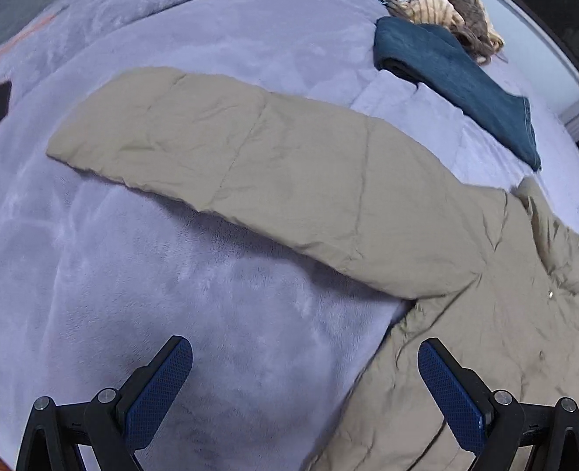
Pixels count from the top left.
Operator: Next, the distance between the spot at pixel (257, 267) and the spot at pixel (478, 70). Use meters. Use a full sentence.
Robot: The estimated distance from the spot at pixel (478, 70) to the spot at pixel (257, 267) is 0.637 metres.
Operator: Can you measure the spot at pixel (227, 204) to the spot at pixel (195, 430), in meters? Use a full sentence.
Robot: The straight-line distance between the spot at pixel (227, 204) and the spot at pixel (195, 430) is 0.151 metres.
Operator: How far from the camera would you say the spot at pixel (238, 221) is, in meters? Use a full sentence.
Robot: The spot at pixel (238, 221) appears at a camera distance of 0.161 metres.
Operator: Estimate the real-world distance between the spot at pixel (387, 140) and the spot at pixel (387, 350). Use meters. Reply in plain English.
Robot: Straight-line distance, the spot at pixel (387, 140) to the spot at pixel (387, 350): 0.183 metres.
